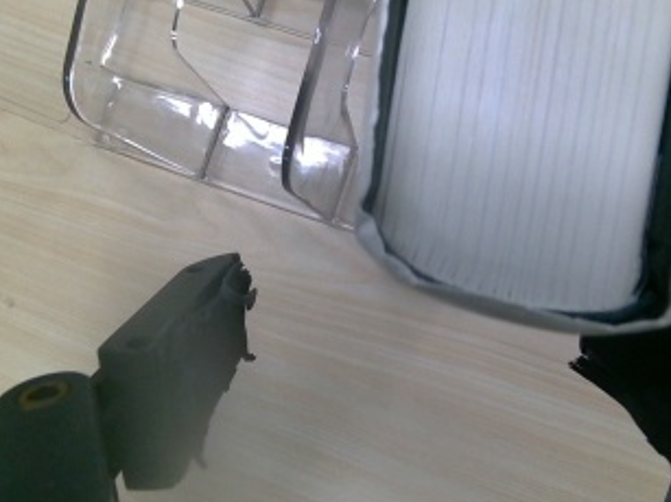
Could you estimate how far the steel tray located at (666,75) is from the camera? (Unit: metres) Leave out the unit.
not visible
Tell me how far into the scene point (580,92) sits, measured from the camera. (Unit: metres) Leave out the unit.
0.083
distance from camera to the organiser located at (206,112)? (Unit: metres) Leave out the unit.
0.288
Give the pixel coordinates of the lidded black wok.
no lidded black wok in this image
